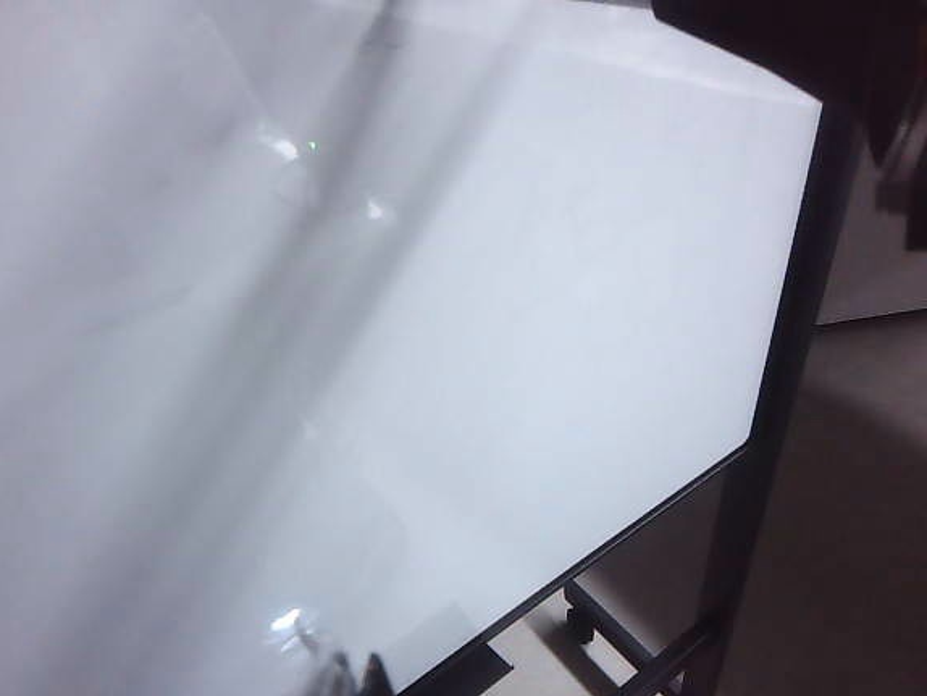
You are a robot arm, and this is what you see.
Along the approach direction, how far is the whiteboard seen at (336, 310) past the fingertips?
0.240 metres

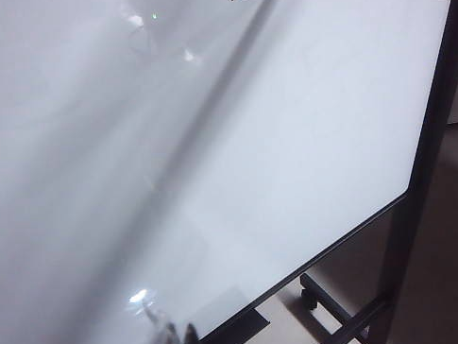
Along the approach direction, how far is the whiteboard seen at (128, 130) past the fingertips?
0.224 metres

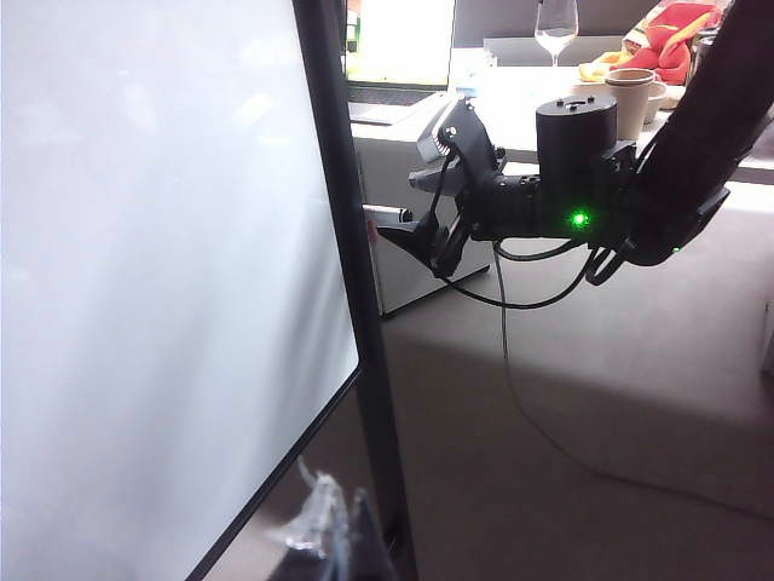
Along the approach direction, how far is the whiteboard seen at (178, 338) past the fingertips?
0.254 metres

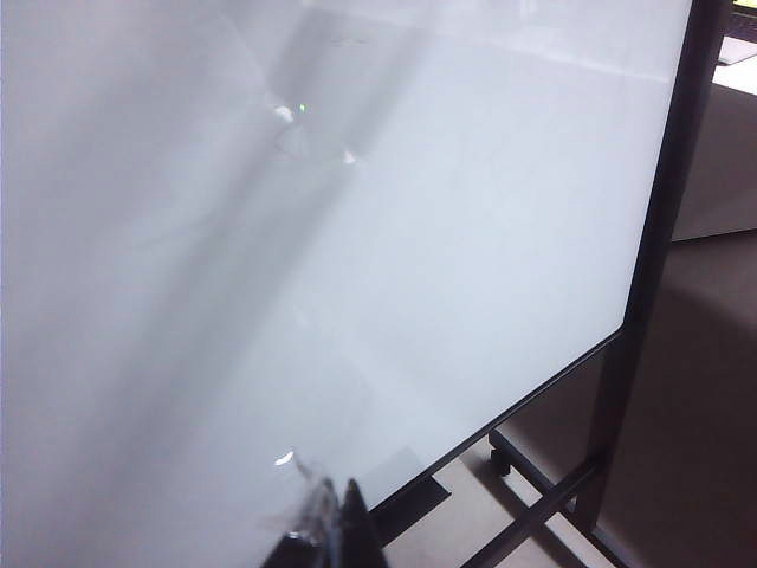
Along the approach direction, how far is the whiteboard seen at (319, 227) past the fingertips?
0.239 metres

